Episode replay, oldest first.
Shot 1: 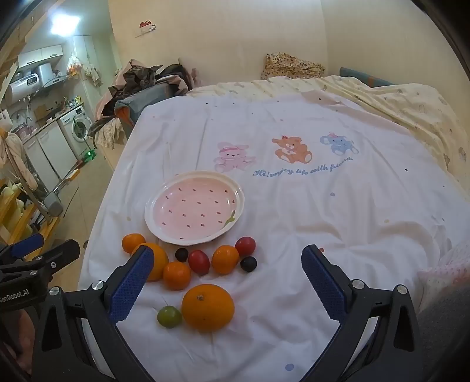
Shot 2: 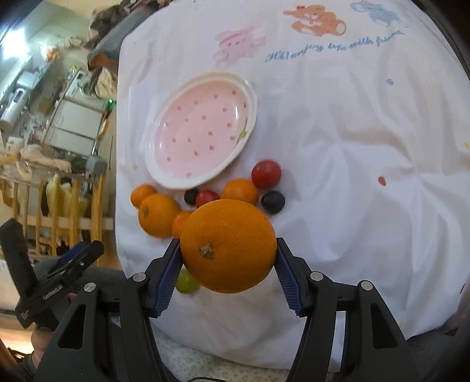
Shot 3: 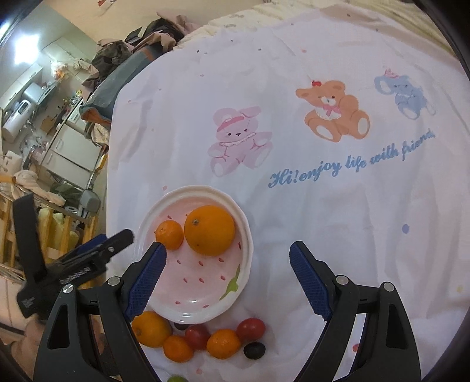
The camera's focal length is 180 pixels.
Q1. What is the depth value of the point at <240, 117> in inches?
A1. around 12.0 inches

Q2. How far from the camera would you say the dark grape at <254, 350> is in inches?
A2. around 5.7 inches

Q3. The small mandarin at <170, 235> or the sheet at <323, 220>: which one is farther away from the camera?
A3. the small mandarin

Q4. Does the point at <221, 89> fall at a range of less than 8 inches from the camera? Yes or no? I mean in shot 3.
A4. no

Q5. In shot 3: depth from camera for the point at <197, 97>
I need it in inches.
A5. around 14.9 inches

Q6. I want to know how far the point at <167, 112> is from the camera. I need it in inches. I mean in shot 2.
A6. around 11.5 inches

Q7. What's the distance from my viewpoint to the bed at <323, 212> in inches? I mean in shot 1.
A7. around 12.0 inches

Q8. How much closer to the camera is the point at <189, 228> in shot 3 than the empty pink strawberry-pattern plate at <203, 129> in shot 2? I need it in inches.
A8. 2.2 inches

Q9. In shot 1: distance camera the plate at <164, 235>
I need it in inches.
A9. around 11.7 inches

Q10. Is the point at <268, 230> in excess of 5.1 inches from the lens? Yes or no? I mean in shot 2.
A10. no

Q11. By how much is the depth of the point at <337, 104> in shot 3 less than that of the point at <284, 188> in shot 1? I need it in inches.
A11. 5.8 inches

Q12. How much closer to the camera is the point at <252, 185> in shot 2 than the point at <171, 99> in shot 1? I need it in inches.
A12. 23.1 inches

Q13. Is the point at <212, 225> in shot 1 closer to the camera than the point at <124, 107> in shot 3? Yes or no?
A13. yes

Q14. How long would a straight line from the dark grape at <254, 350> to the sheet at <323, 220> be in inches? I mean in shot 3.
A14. around 6.6 inches

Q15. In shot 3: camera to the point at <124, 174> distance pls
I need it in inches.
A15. around 14.2 inches

